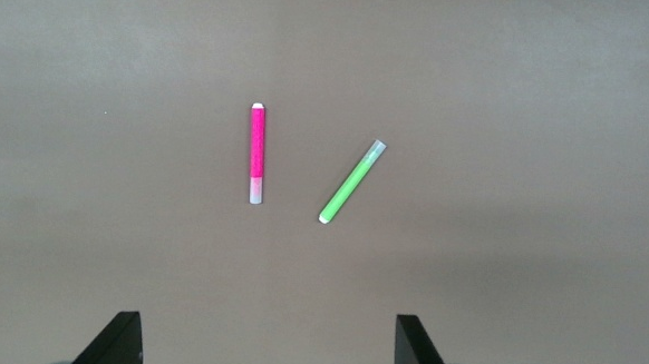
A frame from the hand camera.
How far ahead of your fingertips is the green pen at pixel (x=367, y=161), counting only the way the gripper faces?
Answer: 41 centimeters or so.
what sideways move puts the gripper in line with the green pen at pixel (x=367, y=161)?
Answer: 10 centimeters to the right to line up with the green pen at pixel (x=367, y=161).
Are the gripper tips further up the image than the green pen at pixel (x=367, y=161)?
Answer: No.
